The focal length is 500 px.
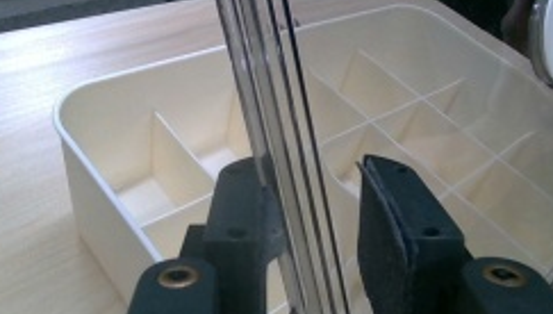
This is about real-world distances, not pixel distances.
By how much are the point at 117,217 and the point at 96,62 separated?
0.21m

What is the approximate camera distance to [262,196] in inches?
3.45

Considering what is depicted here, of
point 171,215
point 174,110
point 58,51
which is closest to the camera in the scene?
point 171,215

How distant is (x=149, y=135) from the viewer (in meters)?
0.27

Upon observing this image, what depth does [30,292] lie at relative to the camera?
8.97 inches

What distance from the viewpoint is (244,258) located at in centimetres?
7.5

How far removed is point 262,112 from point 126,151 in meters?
0.20

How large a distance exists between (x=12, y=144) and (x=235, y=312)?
260 millimetres

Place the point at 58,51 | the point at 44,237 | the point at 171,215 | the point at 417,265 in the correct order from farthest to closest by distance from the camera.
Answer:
the point at 58,51, the point at 44,237, the point at 171,215, the point at 417,265

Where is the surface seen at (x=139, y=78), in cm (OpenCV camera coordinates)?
(-6.8, -3.9, 24.6)

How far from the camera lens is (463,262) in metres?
0.07

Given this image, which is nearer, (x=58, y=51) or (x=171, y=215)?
(x=171, y=215)

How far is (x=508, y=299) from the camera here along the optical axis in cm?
6.3

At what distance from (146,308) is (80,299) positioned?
0.631 feet

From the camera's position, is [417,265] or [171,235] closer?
[417,265]

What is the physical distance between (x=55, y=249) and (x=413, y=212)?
21.7 centimetres

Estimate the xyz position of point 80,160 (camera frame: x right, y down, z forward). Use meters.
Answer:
(-0.079, 0.001, 0.197)

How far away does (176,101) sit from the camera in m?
0.27

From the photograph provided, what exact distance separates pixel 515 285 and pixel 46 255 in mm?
232

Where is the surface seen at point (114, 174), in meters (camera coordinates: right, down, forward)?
(-0.089, 0.009, 0.270)

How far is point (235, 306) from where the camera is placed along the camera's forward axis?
75 millimetres

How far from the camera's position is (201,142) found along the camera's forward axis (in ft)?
1.00

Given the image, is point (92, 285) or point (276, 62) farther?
point (92, 285)
